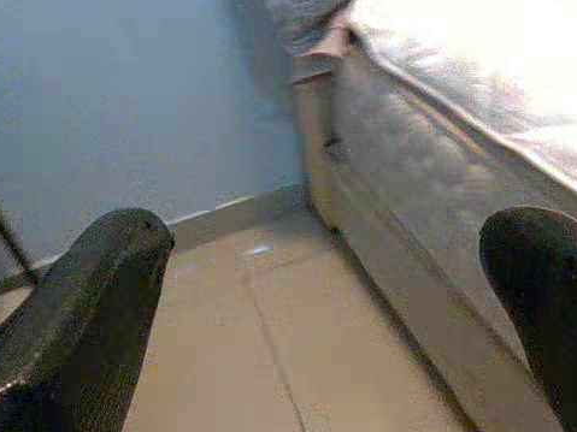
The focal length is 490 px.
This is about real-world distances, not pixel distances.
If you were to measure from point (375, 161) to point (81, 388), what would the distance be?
752mm

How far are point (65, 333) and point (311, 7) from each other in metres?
0.83

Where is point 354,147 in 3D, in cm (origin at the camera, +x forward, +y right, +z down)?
(86.7, 11.8, -12.3)

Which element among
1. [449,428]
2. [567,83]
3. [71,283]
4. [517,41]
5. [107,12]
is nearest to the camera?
[71,283]

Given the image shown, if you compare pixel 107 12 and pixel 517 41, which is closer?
pixel 517 41

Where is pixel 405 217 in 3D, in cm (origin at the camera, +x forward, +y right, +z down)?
(73.9, 17.6, 0.1)

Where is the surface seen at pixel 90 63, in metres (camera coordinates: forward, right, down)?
(0.953, -0.390, -0.302)

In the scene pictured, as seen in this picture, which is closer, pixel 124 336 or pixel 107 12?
pixel 124 336

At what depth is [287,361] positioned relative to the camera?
924 millimetres

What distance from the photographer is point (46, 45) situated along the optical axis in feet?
3.00

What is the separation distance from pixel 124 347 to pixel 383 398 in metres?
0.83

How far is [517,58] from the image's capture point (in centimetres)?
52.9

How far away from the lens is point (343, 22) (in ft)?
2.64

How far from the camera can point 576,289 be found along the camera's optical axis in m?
0.07

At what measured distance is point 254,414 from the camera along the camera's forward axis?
0.86 m

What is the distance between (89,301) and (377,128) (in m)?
0.72

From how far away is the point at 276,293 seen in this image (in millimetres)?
1059

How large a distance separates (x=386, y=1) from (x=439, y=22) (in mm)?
124

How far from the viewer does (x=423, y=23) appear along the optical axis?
2.181 ft

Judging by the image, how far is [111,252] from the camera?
0.261 feet

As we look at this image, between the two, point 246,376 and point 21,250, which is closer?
point 246,376

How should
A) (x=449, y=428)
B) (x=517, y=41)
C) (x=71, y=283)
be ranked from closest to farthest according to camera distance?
(x=71, y=283) < (x=517, y=41) < (x=449, y=428)

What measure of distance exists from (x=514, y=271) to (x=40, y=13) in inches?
39.89
